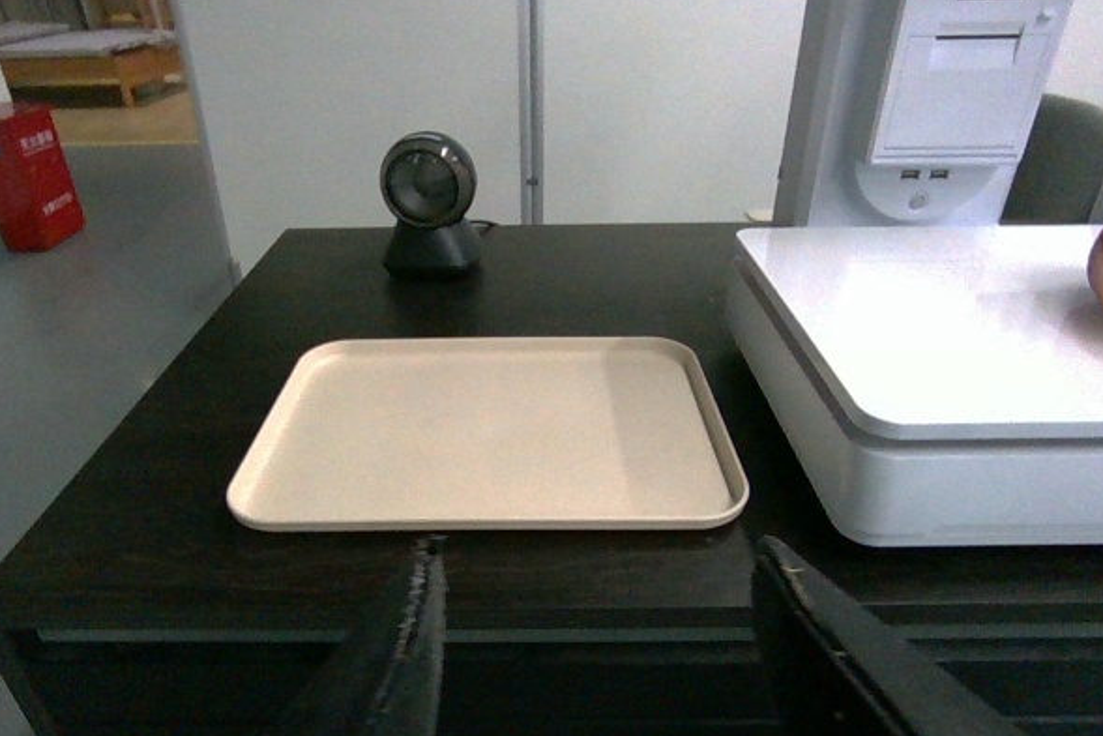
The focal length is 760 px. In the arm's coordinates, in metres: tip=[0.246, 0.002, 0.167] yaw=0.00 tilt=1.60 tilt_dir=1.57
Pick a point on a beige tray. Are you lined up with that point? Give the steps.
Beige tray: pixel (549, 431)
Spot straight below the gripper: below the picture
Error right in the picture ≈ 0.009 m
Error up in the picture ≈ 0.355 m
Picture right, in the arm's axes = (cos(yaw), sin(yaw)) = (cos(0.00), sin(0.00)) = (1.000, 0.000)
Picture up, in the arm's axes = (-sin(yaw), cos(yaw)) = (0.000, 1.000)
Move = error right × picture right + error up × picture up = 0.009 × (1.000, 0.000) + 0.355 × (0.000, 1.000) = (0.009, 0.355) m
New position = tip + move = (0.246, 0.002) + (0.009, 0.355) = (0.255, 0.357) m
Length of the move = √(0.009² + 0.355²) = 0.355 m
Lined up (within 0.02 m)? 0.355 ≥ 0.02, so no
